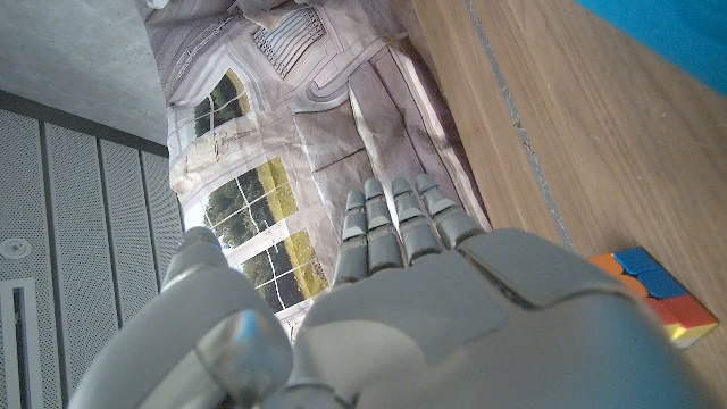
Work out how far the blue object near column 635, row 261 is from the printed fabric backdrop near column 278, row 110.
75.2 cm
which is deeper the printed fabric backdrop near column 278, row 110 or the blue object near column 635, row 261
the printed fabric backdrop
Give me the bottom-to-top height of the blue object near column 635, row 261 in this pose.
1.8 cm
